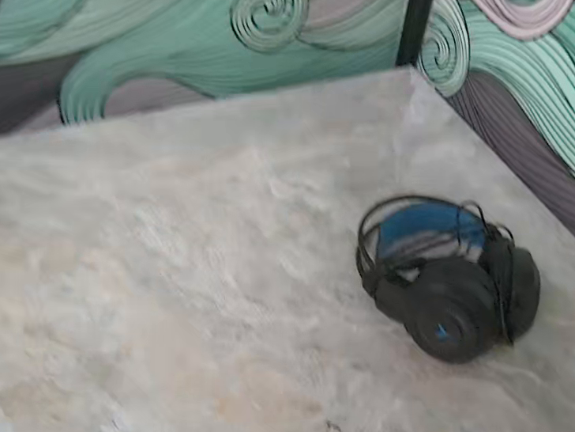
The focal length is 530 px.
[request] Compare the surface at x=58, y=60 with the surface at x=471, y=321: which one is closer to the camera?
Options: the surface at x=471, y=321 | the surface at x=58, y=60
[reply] the surface at x=471, y=321
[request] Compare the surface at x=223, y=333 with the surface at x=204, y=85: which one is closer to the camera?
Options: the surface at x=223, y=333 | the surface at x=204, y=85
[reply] the surface at x=223, y=333
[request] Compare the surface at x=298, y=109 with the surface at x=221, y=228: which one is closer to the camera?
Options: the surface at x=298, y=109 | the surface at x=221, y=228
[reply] the surface at x=221, y=228
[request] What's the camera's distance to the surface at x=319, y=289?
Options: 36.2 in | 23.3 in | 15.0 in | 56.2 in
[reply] 23.3 in
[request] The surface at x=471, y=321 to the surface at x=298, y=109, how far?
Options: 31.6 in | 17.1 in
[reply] 17.1 in
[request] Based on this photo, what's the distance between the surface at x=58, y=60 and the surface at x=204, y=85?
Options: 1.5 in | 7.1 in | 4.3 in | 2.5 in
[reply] 7.1 in
